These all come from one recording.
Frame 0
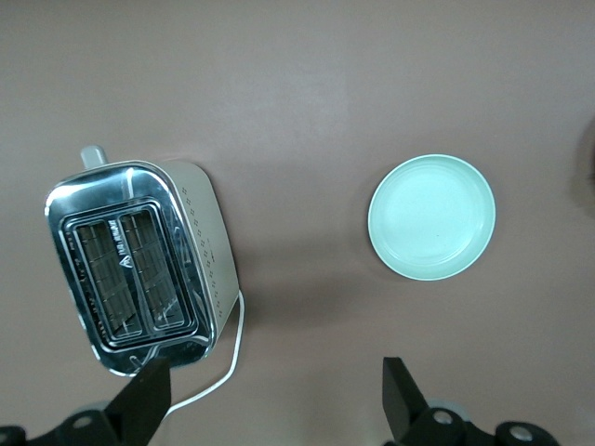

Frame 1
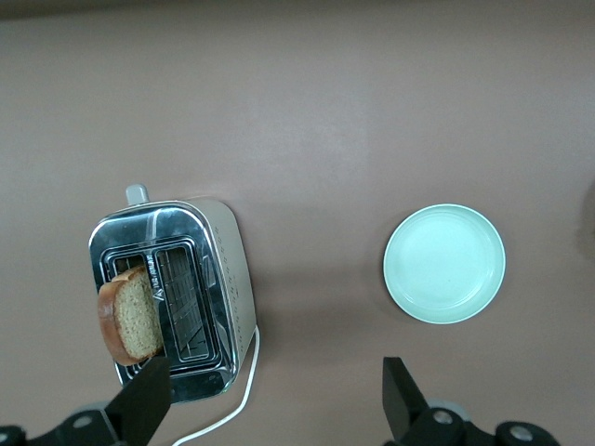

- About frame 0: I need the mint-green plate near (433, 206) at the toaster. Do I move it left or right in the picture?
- left
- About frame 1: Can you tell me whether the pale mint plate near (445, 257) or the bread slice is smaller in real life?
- the bread slice
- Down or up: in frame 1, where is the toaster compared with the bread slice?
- up
